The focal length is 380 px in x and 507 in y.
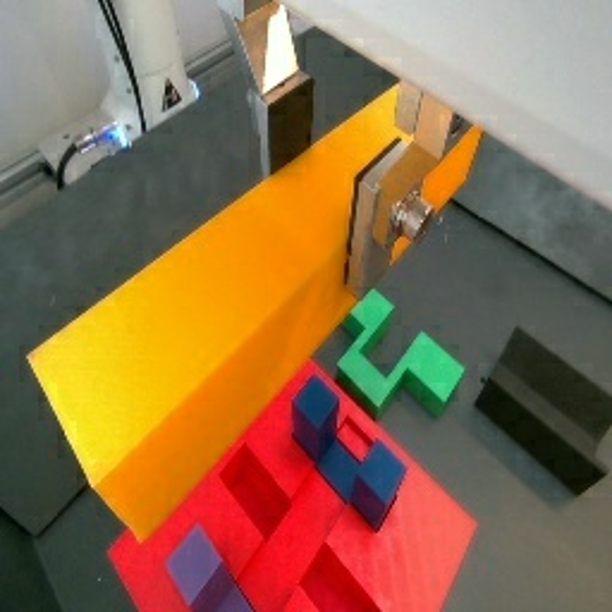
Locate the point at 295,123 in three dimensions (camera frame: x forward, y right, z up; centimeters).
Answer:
(15.6, -0.1, 5.8)

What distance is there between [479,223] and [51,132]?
0.833m

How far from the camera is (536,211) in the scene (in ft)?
1.814

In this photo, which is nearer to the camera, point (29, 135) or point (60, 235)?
point (60, 235)

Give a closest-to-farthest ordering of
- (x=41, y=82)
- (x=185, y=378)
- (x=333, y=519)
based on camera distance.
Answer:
(x=185, y=378) < (x=333, y=519) < (x=41, y=82)

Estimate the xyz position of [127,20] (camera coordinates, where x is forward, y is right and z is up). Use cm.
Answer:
(47.9, -22.1, 28.0)

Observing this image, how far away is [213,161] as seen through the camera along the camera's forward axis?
0.477 meters

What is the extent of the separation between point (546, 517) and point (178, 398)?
424 mm

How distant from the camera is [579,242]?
1.724 ft

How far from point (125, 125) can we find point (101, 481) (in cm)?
57.5

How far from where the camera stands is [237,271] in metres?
0.133

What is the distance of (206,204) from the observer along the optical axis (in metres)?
0.472

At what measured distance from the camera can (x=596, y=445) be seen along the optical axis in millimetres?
410

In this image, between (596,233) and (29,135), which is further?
(29,135)

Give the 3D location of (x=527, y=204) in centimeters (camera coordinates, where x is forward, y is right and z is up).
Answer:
(56.0, 34.4, 11.8)

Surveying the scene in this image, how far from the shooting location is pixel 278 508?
37.6 centimetres

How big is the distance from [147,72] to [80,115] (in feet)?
1.227

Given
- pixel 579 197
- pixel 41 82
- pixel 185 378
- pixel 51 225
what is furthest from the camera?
pixel 41 82

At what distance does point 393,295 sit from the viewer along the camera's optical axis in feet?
1.721

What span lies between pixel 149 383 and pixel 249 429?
27.4 cm

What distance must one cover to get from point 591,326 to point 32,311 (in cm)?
67.1

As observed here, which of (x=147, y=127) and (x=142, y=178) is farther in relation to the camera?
(x=147, y=127)

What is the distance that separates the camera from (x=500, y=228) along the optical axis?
1.895 feet
